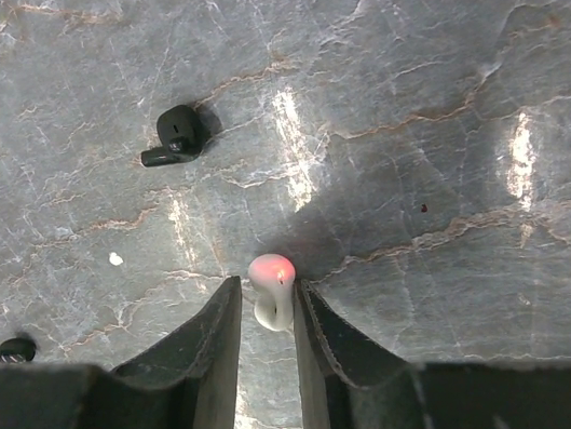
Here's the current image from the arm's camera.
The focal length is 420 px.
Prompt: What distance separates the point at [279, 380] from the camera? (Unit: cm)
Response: Approximately 17.4 cm.

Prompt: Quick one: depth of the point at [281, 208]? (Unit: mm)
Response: Approximately 146 mm.

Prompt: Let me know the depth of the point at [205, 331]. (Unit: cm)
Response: Approximately 9.4 cm.

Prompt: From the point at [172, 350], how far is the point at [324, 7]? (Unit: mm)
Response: Approximately 99 mm.

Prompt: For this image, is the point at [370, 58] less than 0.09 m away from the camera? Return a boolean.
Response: False

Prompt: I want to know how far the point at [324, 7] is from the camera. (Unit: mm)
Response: Approximately 120 mm.

